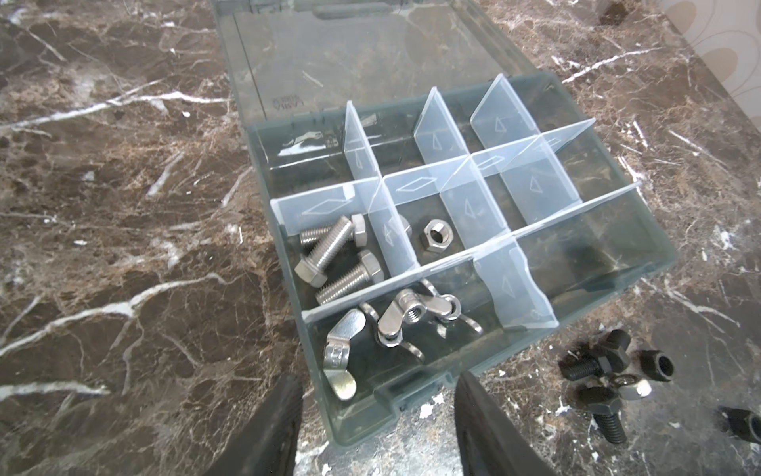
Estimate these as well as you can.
To push the black bolt at (601, 399) away from the silver screw at (310, 268), which side of the black bolt at (601, 399) does my hand go on, left or right, from the camera's view?
left

Is this statement false or true: the silver screw at (310, 268) is not to the right of the black nut at (656, 364)?
true

Measuring the gap starting at the black nut at (656, 364) and ending at the gripper, which direction would the ruler point, from the camera's view, left or right?
left

Suppose the black bolt at (601, 399) moved straight down the image without any sideways drift. Would it end up in the right half of the frame?
yes

